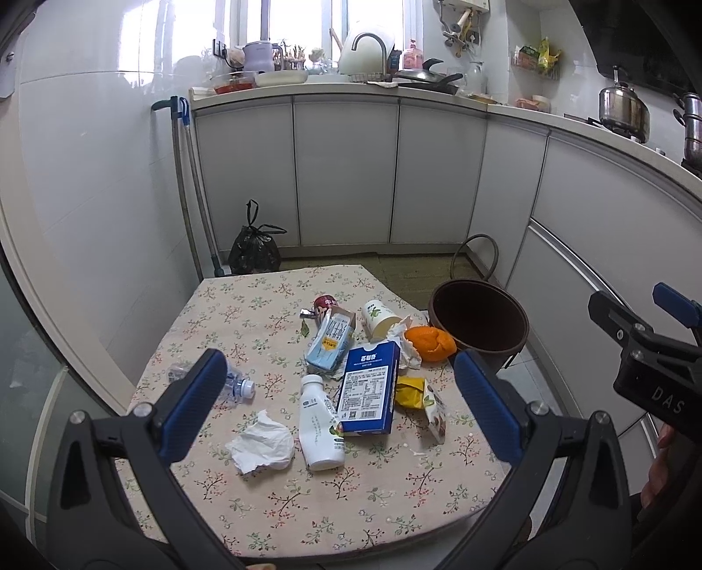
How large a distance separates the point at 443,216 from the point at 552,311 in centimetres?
66.8

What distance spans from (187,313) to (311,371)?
0.348 meters

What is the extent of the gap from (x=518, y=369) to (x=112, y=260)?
1.220 m

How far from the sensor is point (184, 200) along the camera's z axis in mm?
691

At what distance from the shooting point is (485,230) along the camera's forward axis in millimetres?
1059

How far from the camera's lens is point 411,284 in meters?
1.112

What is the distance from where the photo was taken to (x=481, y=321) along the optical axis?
0.687 metres

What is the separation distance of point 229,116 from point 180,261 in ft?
1.882

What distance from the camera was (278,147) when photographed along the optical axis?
3.065 feet

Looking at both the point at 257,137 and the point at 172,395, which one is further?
the point at 257,137

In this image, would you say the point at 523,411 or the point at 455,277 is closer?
the point at 523,411

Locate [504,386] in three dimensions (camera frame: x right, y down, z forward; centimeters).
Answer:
(5.9, 3.9, 7.7)

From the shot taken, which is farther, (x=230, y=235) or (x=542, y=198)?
(x=230, y=235)

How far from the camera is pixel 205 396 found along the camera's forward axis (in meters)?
0.086

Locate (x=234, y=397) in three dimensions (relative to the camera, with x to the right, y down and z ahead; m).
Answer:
(-0.187, 0.213, 0.417)

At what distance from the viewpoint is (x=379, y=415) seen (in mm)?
341

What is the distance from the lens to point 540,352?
0.702 meters

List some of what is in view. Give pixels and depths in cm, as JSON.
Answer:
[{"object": "floral table", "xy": [272, 496], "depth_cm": 28.2}, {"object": "white bottle", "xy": [319, 428], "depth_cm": 35.2}]
